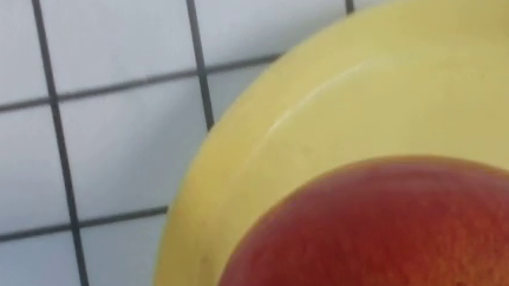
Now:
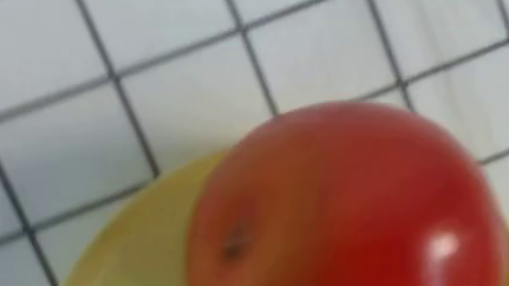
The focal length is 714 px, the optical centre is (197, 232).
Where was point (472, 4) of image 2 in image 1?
out of view
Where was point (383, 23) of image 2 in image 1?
out of view
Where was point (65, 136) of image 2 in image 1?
[272, 4]
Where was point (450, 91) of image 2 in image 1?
out of view
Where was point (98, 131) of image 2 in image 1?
[307, 6]
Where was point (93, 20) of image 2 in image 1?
out of view
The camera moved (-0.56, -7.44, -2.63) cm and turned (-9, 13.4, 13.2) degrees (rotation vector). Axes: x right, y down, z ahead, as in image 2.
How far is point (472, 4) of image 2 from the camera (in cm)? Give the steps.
In image 1: out of view, so can't triangulate
Depth by eye ~ 26.4 cm
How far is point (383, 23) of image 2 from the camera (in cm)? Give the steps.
In image 1: out of view, so can't triangulate
Depth by eye ~ 25.9 cm
